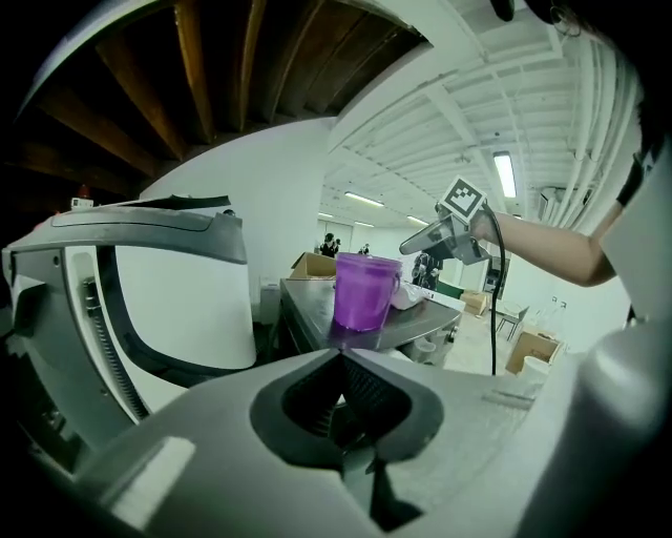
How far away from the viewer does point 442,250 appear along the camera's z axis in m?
0.300

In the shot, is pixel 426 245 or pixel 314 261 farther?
pixel 314 261

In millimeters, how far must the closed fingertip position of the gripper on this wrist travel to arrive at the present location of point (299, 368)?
42

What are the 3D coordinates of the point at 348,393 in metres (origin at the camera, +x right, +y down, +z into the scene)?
(0.007, 0.084, 0.092)

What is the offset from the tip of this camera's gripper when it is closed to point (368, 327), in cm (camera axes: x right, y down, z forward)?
(6.2, 7.5, 23.6)

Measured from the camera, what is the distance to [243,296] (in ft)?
1.129

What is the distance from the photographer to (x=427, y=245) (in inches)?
11.46

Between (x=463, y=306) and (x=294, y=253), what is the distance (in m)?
3.310

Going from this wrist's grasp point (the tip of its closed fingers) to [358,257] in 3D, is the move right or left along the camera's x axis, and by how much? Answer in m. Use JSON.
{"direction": "right", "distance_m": 0.036}

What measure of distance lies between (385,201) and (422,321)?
4.599 metres

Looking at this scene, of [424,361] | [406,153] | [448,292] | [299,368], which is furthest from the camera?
[448,292]

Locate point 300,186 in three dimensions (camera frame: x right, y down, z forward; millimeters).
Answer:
(-372, -866, 1491)

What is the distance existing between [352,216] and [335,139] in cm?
340.2

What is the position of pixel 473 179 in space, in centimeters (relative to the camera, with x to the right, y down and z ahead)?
(238.1, -161.2, 204.0)

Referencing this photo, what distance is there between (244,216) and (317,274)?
0.846 metres

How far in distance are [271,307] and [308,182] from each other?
1.285 meters

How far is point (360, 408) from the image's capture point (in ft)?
0.263

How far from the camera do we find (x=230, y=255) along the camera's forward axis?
0.297 metres

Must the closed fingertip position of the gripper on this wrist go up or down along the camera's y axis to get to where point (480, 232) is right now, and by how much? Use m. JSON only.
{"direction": "up", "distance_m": 0.122}

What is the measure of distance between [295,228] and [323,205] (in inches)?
142.51

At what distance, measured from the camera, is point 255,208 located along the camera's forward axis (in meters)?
1.299

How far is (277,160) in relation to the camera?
1.282 m

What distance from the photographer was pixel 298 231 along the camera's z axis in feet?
5.270

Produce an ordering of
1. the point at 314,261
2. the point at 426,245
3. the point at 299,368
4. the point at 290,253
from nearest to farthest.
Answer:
1. the point at 299,368
2. the point at 426,245
3. the point at 314,261
4. the point at 290,253

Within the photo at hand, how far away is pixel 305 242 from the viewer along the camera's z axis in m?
1.679

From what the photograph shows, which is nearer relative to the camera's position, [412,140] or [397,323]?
[397,323]
